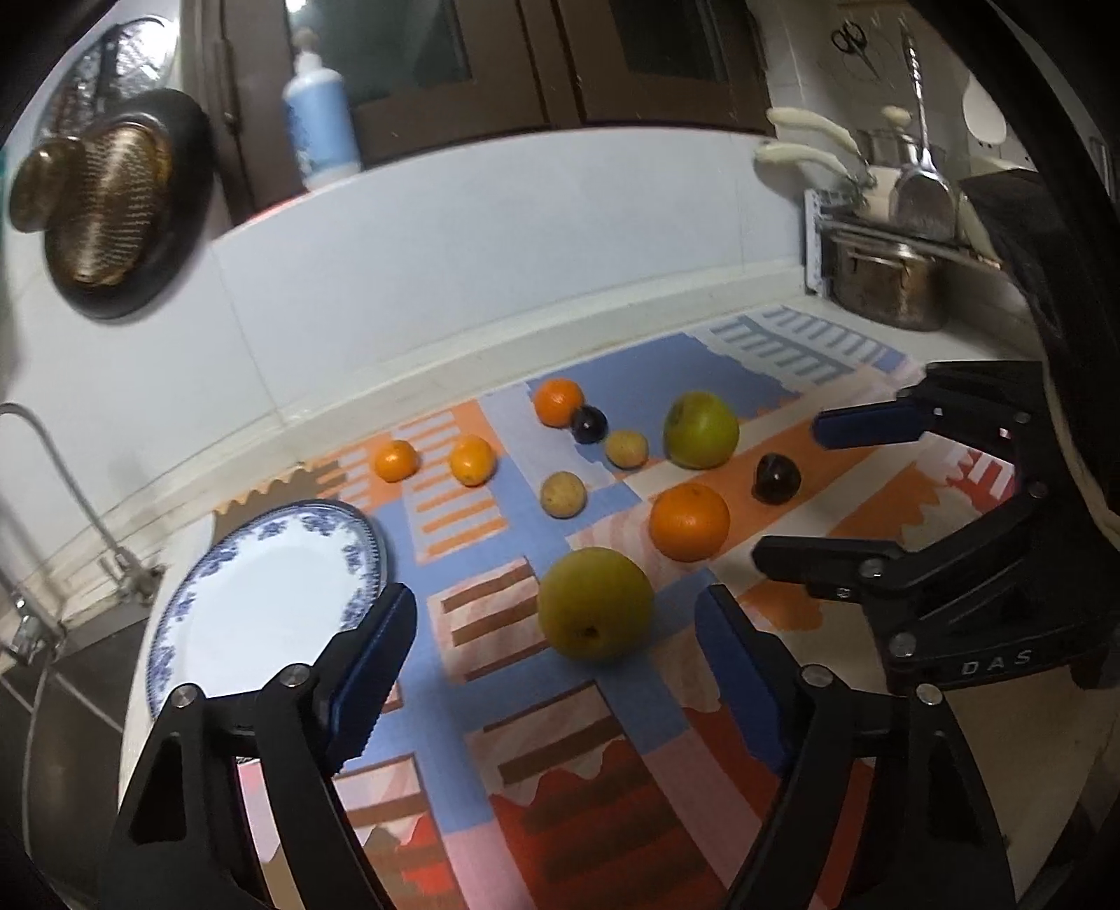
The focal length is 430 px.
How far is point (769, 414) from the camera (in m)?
0.302
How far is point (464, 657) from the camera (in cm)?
18.9
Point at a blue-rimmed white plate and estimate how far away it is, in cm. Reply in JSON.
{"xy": [209, 601], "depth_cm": 23.7}
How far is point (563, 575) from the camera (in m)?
0.167
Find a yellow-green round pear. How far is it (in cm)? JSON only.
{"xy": [596, 603], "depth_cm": 15.7}
